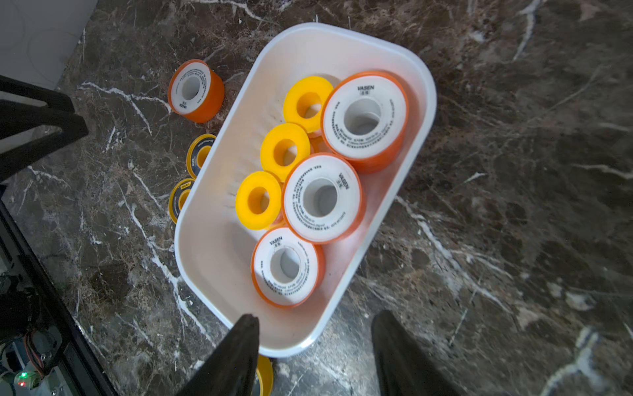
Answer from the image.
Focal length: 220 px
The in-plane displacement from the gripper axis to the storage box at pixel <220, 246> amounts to 107 mm left and 68 mm down.
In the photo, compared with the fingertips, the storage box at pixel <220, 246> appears higher.
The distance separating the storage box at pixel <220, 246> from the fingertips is 183 mm.
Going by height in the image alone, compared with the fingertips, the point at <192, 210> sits higher.
